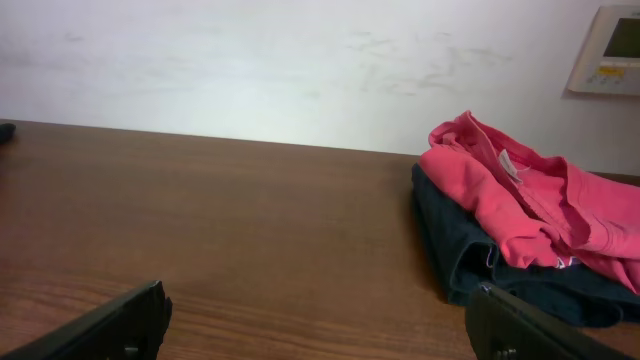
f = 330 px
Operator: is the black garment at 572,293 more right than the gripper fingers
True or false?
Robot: True.
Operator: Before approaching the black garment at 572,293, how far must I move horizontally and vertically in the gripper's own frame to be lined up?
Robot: Right: 23.5 centimeters and down: 14.8 centimeters.
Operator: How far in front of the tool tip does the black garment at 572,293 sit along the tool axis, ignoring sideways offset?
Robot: 15.6 centimeters.
